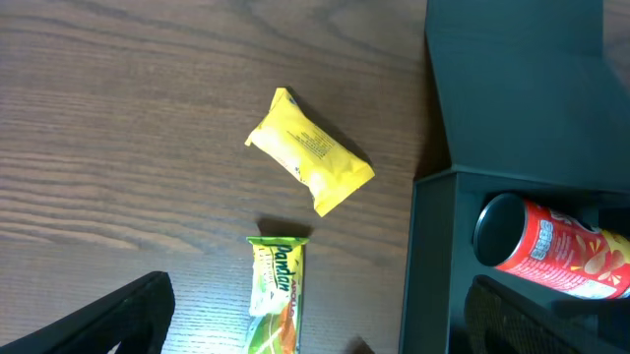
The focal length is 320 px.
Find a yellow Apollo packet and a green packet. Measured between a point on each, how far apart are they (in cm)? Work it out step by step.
Yellow Apollo packet: at (325, 166), depth ≈ 28.2 cm
Green packet: at (279, 251), depth ≈ 27.8 cm
Gap across the image ≈ 8.4 cm
Depth gap = 28.2 - 27.8 = 0.4 cm
Distance = √(gap across the image² + depth gap²) = √(8.4² + 0.4²) = 8.4 cm
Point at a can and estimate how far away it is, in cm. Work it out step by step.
Location: (533, 241)
Edge pixels: (544, 284), (568, 216)
Size in pixels = √((568 - 544)² + (284 - 216)²) = 72 px
True size ≈ 6.0 cm
Distance from the camera = focal length × true size / size in pixels = 320 × 6.0 / 72 = 26.7 cm
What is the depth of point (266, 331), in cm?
27.2
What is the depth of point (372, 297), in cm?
30.4
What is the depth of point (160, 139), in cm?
30.7
